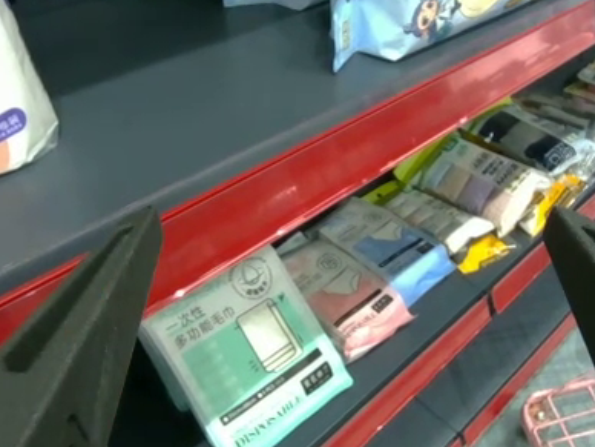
Q1. If I'm looking through this camera, how far away is the point at (x=528, y=384)? Round it.
A1. ~1.10 metres

Q2. How far from the camera would you say the point at (x=545, y=398) is? Round it.
A2. ~0.98 metres

Q3. What depth does the camera see the point at (x=523, y=174) at? Round it.
A3. ~0.78 metres

Q4. The point at (x=2, y=446) or the point at (x=592, y=423): which one is nearer the camera?
A4. the point at (x=2, y=446)

Q5. Which of the point at (x=583, y=128) or the point at (x=132, y=109) is the shorter distance from the camera?
A5. the point at (x=132, y=109)

